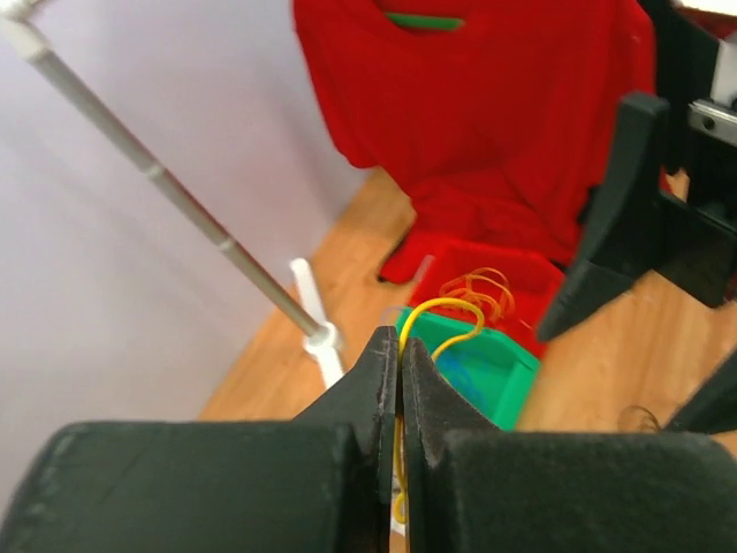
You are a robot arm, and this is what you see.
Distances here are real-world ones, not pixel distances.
From pixel (x=346, y=407), how far is pixel (x=0, y=429)? 0.669 meters.
I'd like the distance from the camera to pixel (x=346, y=407). 0.089 meters.
Relative to pixel (x=615, y=169), how far back does pixel (x=0, y=429) sit? 0.376 meters.
